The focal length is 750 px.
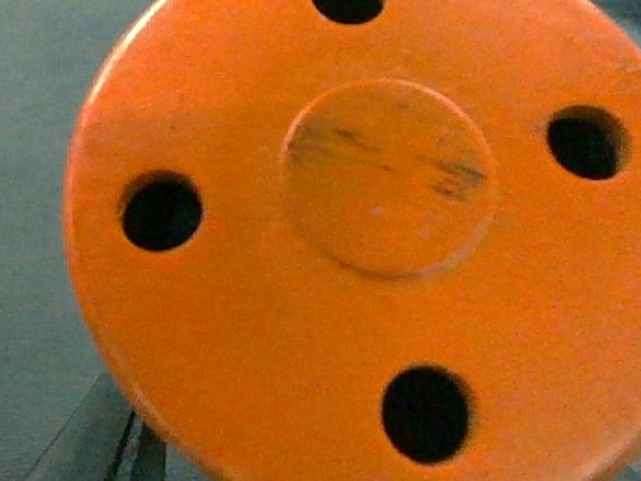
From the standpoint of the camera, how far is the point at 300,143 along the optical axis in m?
0.076

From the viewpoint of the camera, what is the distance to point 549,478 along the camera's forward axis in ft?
0.230

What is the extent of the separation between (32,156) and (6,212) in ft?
0.260

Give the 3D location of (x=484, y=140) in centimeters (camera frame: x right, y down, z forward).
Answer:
(1.6, -1.0, 7.6)

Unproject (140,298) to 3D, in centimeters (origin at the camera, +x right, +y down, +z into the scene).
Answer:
(-1.8, 0.6, 7.2)

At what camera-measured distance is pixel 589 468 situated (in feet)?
0.231

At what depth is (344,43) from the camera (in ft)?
0.249

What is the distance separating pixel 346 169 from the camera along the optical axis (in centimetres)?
7.5

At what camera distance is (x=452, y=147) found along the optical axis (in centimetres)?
7.6

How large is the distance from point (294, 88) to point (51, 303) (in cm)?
37.8

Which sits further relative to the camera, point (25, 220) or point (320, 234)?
point (25, 220)

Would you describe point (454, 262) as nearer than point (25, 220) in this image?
Yes

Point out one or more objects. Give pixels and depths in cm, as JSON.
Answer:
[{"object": "orange cap", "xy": [392, 236], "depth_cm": 7.5}]

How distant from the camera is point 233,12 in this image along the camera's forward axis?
0.075 m

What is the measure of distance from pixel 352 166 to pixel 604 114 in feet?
0.082

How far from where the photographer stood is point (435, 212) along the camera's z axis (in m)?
0.075

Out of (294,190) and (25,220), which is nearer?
(294,190)
